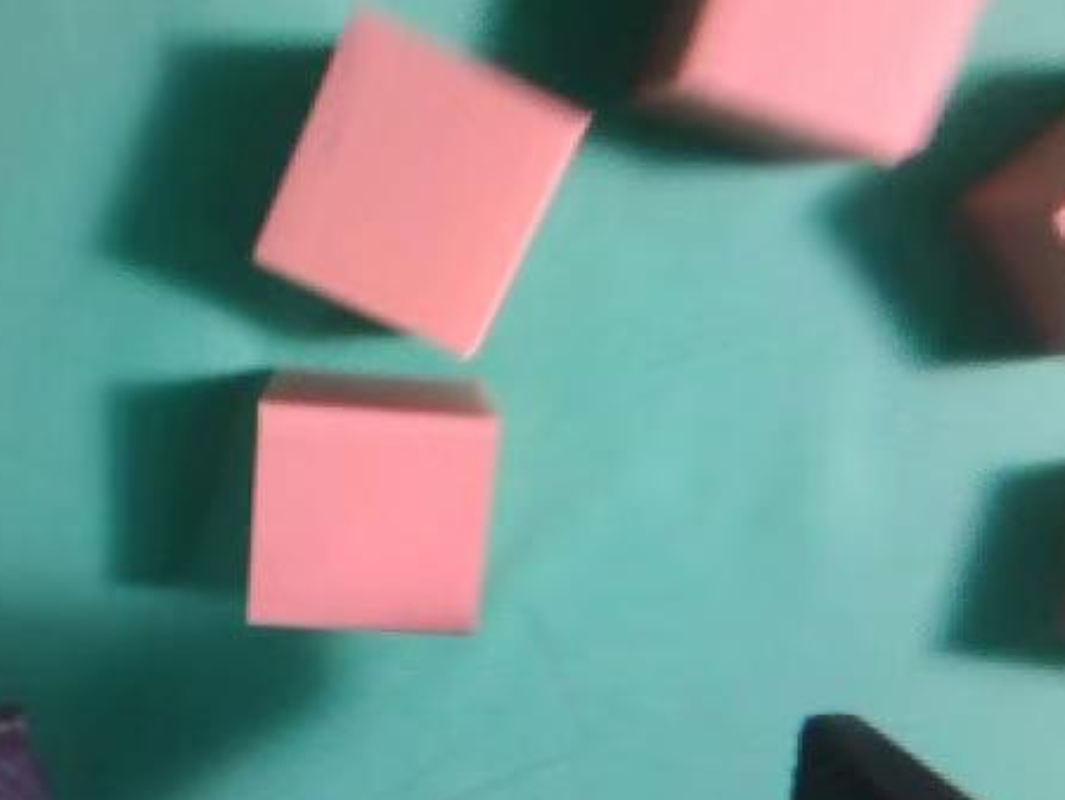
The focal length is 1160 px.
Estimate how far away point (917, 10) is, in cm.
14.7
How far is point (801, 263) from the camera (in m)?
0.18
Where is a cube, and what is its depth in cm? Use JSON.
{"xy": [375, 505], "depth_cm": 15.8}
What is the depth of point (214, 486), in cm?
18.7
